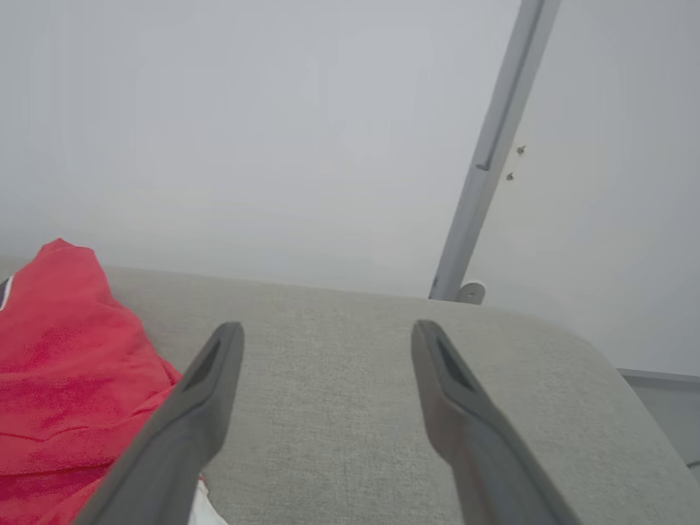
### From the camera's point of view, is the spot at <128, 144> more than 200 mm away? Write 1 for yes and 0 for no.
1

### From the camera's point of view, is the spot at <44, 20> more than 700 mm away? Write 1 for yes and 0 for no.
0

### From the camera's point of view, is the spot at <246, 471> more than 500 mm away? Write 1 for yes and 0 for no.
0

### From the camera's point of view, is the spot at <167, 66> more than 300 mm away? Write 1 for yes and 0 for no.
1

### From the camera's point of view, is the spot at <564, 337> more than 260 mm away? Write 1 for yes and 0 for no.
1

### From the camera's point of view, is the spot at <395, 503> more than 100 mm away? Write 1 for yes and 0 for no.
1

